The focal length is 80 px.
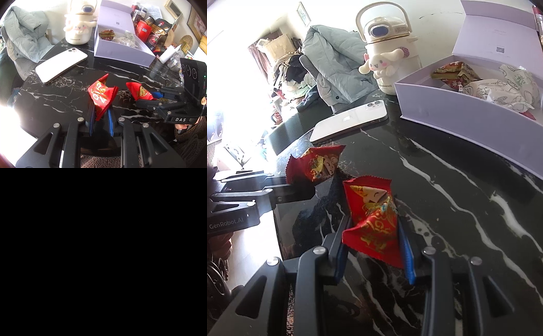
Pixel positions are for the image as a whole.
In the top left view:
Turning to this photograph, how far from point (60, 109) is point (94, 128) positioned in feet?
0.23

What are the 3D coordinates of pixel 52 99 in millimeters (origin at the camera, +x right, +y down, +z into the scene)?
(-96, 33, 133)

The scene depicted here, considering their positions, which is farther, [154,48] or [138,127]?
[154,48]

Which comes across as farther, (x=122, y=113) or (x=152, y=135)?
(x=122, y=113)

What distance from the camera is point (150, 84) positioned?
0.23 meters

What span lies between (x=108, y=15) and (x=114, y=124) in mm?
523

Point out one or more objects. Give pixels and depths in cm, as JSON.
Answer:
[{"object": "red packet", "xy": [102, 95], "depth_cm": 10.3}]

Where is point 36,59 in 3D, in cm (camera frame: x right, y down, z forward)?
(-50.9, -18.5, 45.7)

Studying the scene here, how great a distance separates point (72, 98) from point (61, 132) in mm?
90

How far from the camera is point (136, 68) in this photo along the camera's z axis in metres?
0.26

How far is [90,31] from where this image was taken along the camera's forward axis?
0.776ft

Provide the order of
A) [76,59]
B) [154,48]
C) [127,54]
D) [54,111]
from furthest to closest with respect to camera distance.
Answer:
[154,48], [127,54], [76,59], [54,111]

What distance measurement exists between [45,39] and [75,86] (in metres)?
0.82

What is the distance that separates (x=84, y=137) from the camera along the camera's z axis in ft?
0.36

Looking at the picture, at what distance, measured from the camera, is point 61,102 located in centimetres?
13.6

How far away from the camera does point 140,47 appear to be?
1.091 feet

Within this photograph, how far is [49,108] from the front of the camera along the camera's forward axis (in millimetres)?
121

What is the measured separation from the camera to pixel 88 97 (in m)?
0.15
